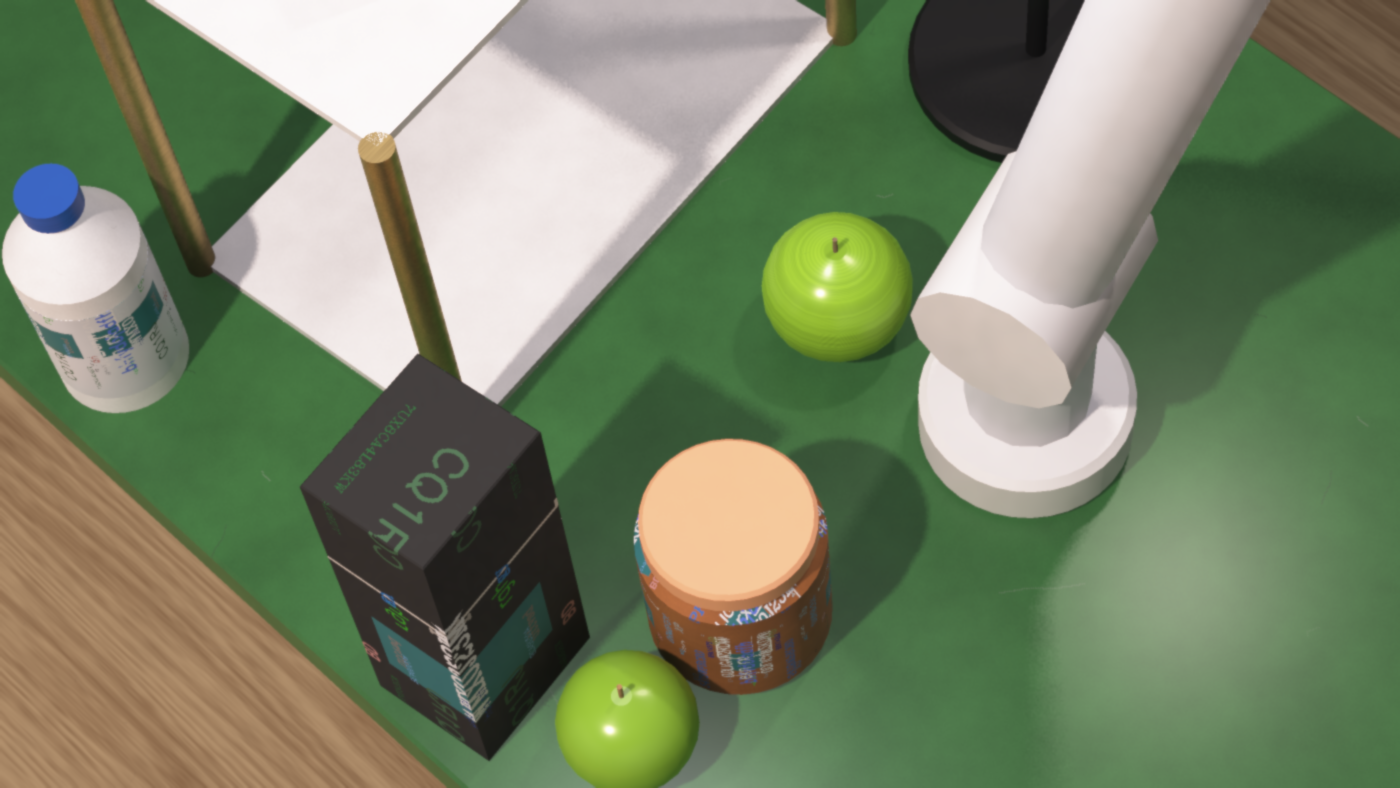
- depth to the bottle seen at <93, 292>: 1.37 metres
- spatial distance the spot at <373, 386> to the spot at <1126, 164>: 0.47 metres
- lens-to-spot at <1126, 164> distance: 1.14 metres
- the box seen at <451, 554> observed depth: 1.20 metres
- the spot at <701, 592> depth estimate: 1.28 metres
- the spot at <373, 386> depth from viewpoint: 1.46 metres
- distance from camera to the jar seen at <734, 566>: 1.29 metres
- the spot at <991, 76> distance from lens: 1.51 metres
